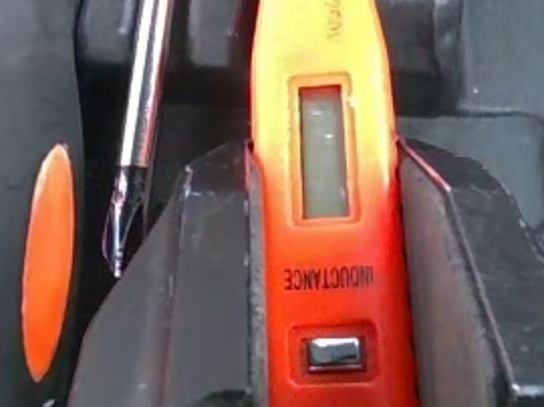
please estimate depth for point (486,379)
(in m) 0.062 metres.
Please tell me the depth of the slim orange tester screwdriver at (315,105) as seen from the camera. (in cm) 9.0 centimetres.
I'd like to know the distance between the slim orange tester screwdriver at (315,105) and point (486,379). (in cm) 3.9 centimetres.
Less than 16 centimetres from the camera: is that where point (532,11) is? Yep.
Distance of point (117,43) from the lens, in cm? 11.1 centimetres.
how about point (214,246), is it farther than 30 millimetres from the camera Yep.
